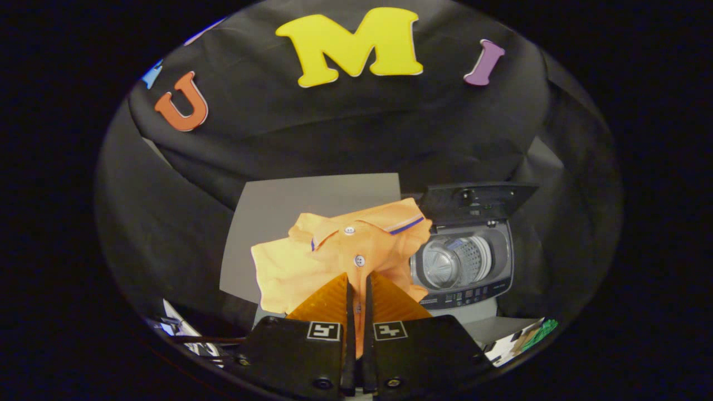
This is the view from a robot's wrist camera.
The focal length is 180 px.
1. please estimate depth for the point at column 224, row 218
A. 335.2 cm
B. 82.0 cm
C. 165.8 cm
B
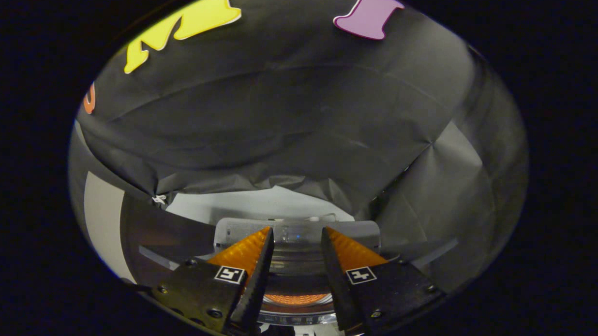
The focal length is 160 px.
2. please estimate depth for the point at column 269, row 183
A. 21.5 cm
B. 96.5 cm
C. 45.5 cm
B
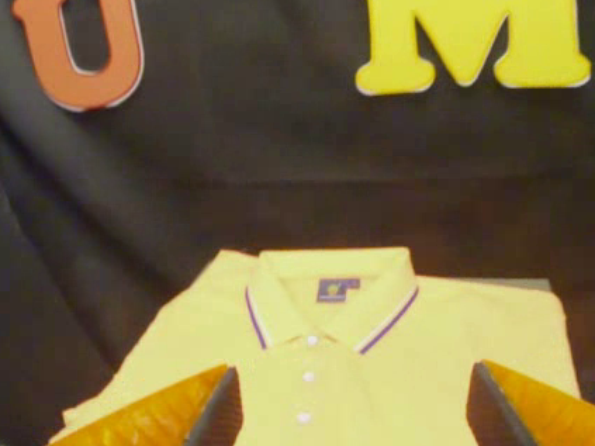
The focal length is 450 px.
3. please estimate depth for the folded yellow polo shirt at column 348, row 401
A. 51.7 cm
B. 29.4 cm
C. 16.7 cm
B
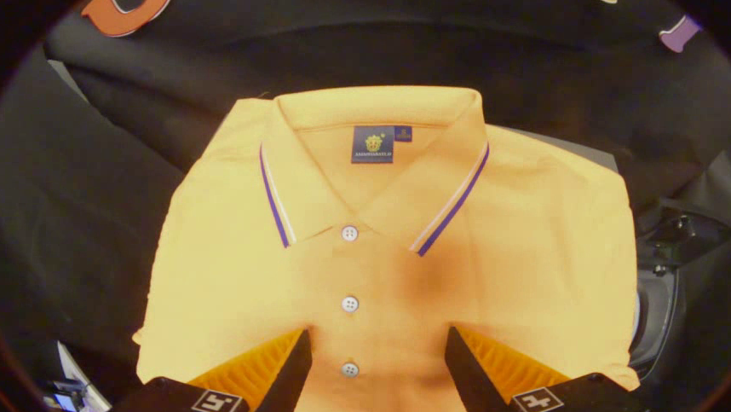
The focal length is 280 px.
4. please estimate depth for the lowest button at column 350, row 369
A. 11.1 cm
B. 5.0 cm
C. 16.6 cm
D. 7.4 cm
A
